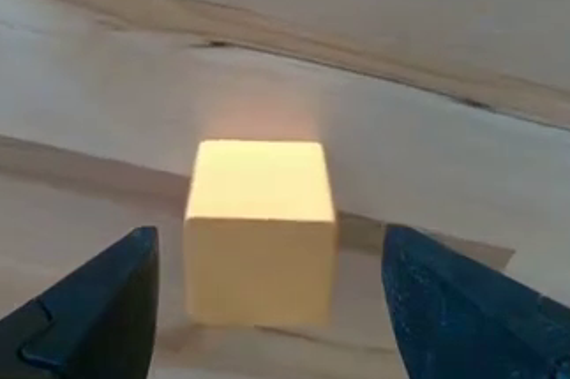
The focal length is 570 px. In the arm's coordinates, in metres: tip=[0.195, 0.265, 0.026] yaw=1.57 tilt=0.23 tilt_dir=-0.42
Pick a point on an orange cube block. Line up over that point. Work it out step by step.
Orange cube block: at (258, 231)
Where the gripper would land: (278, 243)
Error right in the picture ≈ -0.004 m
Error up in the picture ≈ 0.002 m
Picture right, in the arm's axes = (cos(yaw), sin(yaw)) = (cos(1.57), sin(1.57)) = (0.001, 1.000)
Picture up, in the arm's axes = (-sin(yaw), cos(yaw)) = (-1.000, 0.001)
Move = error right × picture right + error up × picture up = -0.004 × (0.001, 1.000) + 0.002 × (-1.000, 0.001) = (-0.002, -0.004) m
Goal = tip + move = (0.195, 0.265) + (-0.002, -0.004) = (0.193, 0.261) m
Length of the move = √((-0.002)² + (-0.004)²) = 0.004 m
Lined up to begin with (within 0.02 m)? 0.004 < 0.02, so yes
